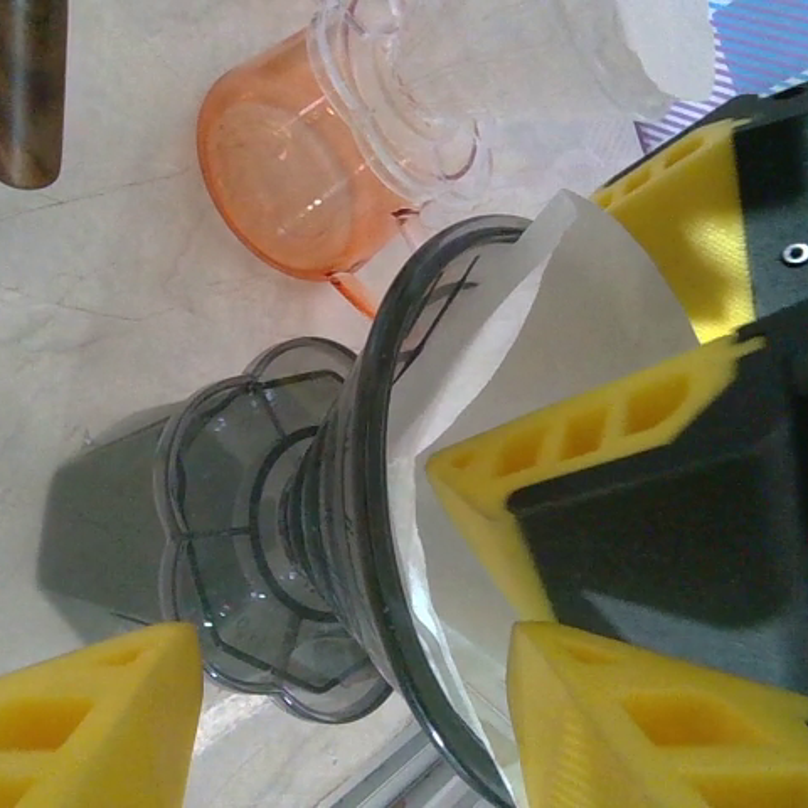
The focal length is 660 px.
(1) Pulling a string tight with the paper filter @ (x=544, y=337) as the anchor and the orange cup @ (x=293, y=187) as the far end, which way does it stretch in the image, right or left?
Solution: left
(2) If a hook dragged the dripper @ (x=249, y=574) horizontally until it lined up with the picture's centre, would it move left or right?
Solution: right
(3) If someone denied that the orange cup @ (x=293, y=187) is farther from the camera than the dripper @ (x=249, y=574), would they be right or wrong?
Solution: wrong
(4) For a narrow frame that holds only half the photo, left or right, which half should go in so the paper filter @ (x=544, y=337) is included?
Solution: right
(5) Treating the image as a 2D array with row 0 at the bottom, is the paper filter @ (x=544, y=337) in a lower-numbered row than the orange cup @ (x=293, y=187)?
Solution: yes
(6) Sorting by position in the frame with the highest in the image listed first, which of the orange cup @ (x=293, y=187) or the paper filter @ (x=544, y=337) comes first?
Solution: the orange cup
